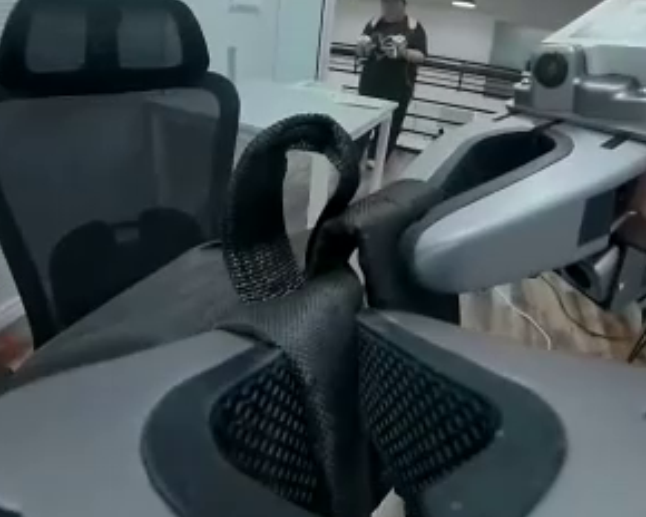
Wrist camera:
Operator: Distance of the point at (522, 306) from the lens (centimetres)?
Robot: Roughly 154.3 centimetres.
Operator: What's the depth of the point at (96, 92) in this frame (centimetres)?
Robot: 47.7 centimetres.
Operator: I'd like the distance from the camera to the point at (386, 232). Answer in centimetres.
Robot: I'd say 10.5 centimetres.
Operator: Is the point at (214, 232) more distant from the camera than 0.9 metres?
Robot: No
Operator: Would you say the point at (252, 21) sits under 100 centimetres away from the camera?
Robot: No
